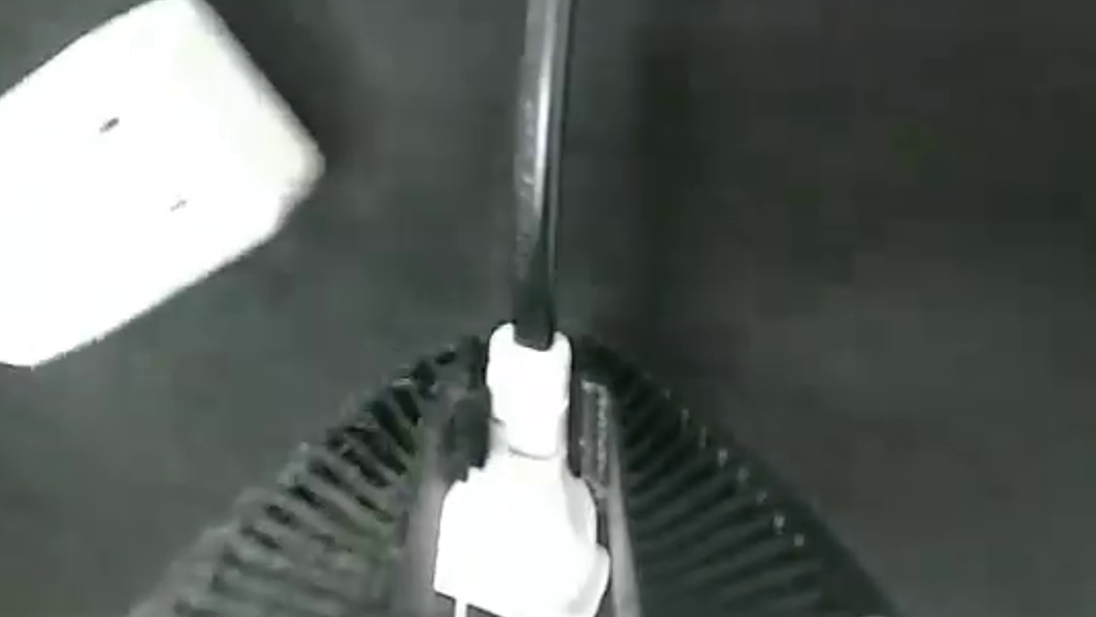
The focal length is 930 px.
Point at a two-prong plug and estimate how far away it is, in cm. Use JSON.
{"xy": [523, 537], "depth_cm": 12.8}
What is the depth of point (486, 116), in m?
0.13
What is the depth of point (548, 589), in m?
0.13
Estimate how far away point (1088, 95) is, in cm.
12.4
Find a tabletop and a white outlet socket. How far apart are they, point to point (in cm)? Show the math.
Tabletop: at (961, 68), depth ≈ 12.3 cm
White outlet socket: at (107, 171), depth ≈ 11.9 cm
Difference across the image ≈ 11.1 cm
Depth difference = 12.3 - 11.9 = 0.4 cm
Total distance = √(difference across the image² + depth difference²) = √(11.1² + 0.4²) = 11.1 cm
